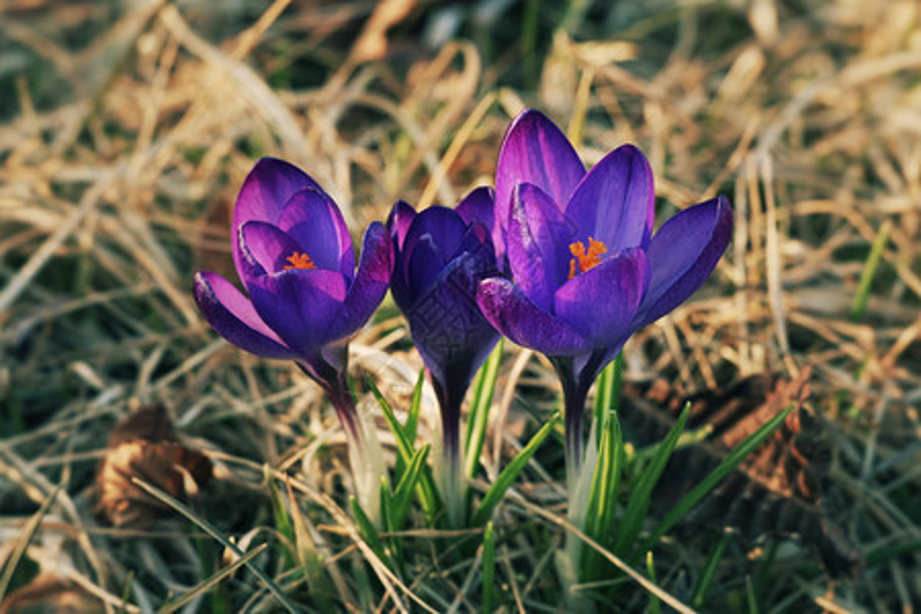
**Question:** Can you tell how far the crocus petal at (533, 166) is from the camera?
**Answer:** Approx. 12.7 inches.

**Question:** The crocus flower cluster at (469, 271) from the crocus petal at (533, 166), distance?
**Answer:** Approx. 1.2 inches.

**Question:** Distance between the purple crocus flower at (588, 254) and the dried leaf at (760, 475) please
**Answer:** Approx. 4.1 inches.

